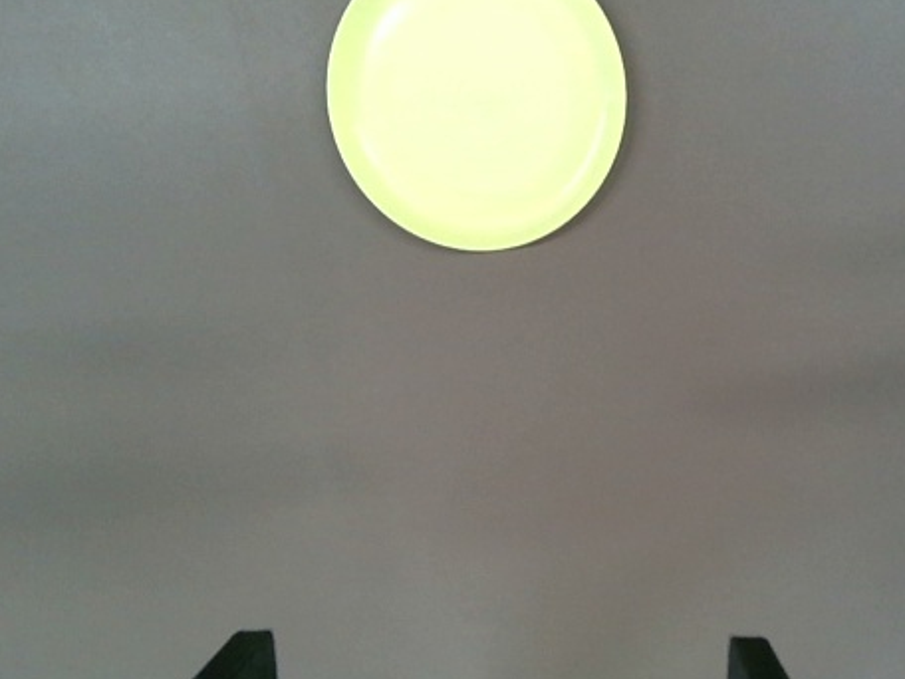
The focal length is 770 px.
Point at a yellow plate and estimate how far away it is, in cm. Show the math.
Pixel: (473, 70)
Edges: (328, 92), (624, 92)
Size in pixels = 624 − 328 = 296 px
Real size ≈ 18.3 cm
Depth = focal length × real size ÷ size in pixels = 770 × 18.3 ÷ 296 = 47.6 cm
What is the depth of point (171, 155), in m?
0.499
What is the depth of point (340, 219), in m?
0.511
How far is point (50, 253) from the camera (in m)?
0.519
